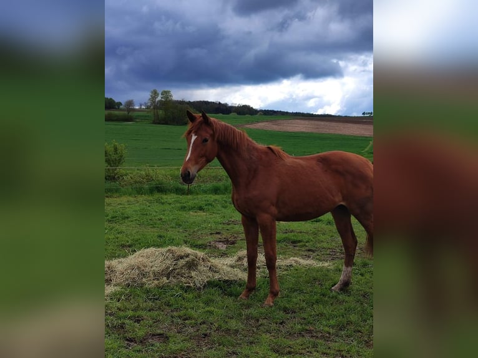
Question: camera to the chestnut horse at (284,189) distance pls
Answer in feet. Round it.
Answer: 15

